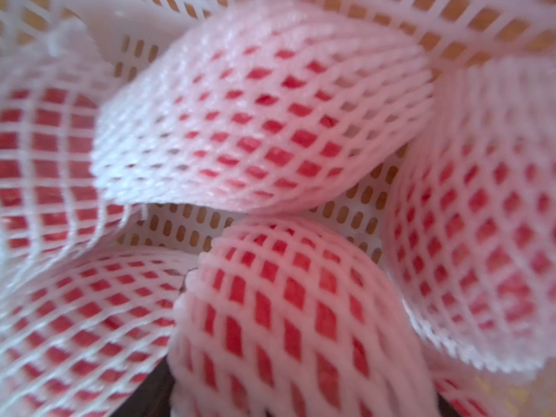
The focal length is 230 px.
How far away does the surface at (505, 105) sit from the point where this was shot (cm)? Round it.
approx. 7 cm
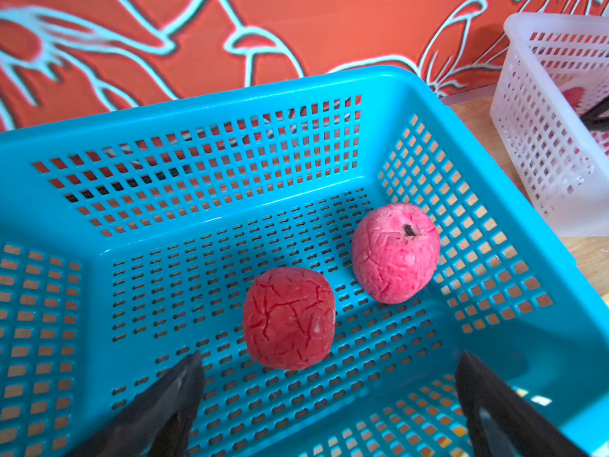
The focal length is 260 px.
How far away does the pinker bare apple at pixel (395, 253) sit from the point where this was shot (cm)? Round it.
approx. 18 cm
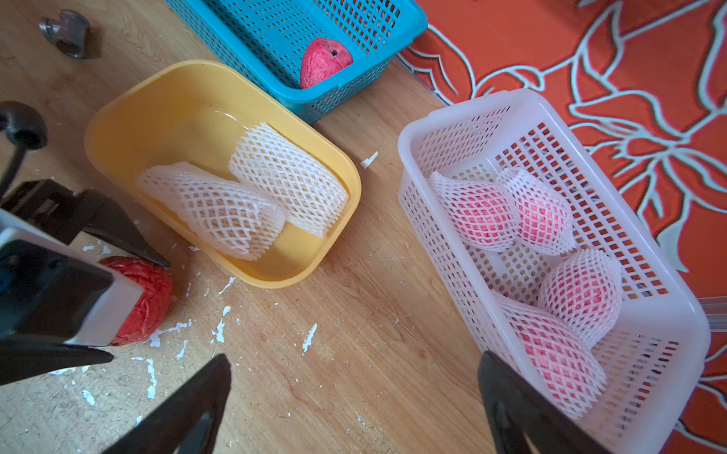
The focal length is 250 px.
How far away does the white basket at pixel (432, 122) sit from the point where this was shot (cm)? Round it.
approx. 29 cm
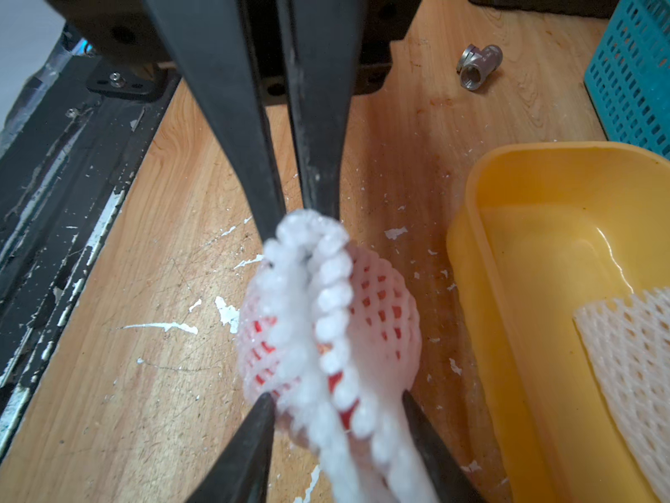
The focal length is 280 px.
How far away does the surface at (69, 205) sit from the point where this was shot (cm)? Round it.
approx. 23 cm
